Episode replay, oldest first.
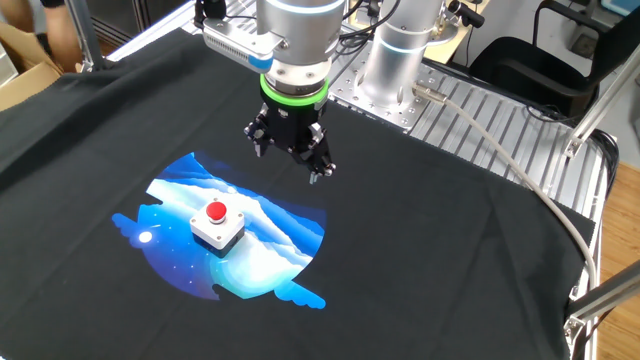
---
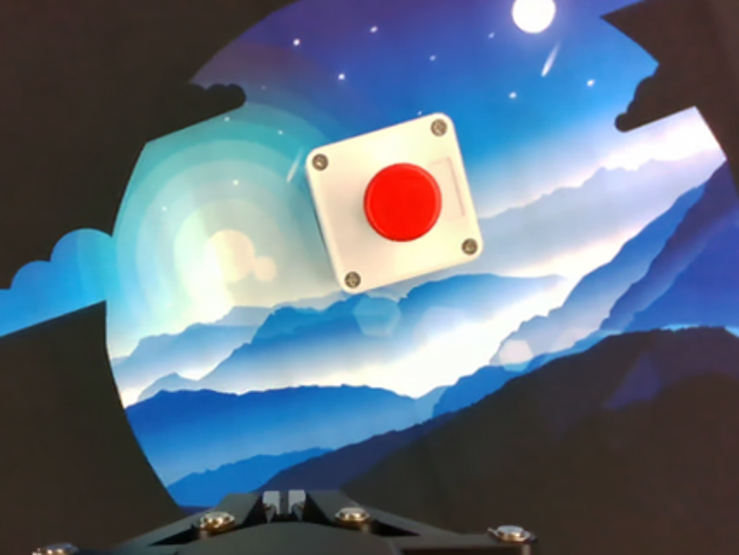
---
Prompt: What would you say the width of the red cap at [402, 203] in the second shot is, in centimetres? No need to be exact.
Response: about 3 centimeters

